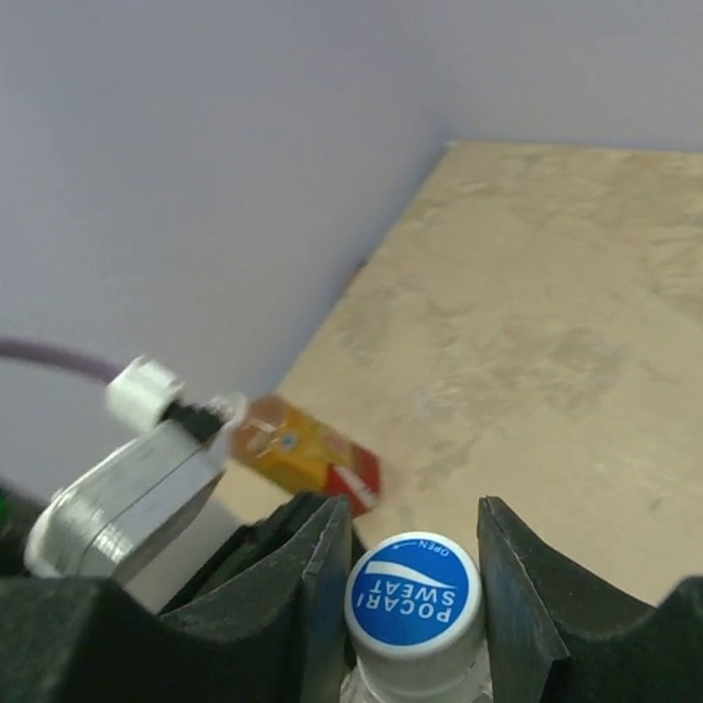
> Between the amber bottle at pixel column 306, row 454 and the blue cap at pixel column 413, row 593, which has the smaller pixel column number, counting from the image's left edge: the amber bottle at pixel column 306, row 454 or the blue cap at pixel column 413, row 593?
[A] the blue cap
[B] the amber bottle
B
> Nudge the amber bottle at pixel column 306, row 454 a little leftward in the picture: are the blue cap at pixel column 413, row 593 and the amber bottle at pixel column 306, row 454 then closer together or further apart?
[A] closer together
[B] further apart
B
> Assuming identical actual sizes, which would cover more pixels: the amber bottle at pixel column 306, row 454 or the blue cap at pixel column 413, row 593?
[A] the blue cap
[B] the amber bottle
A
> Is it correct to say that the amber bottle at pixel column 306, row 454 sits nearer to the camera than the blue cap at pixel column 413, row 593?
[A] yes
[B] no
B
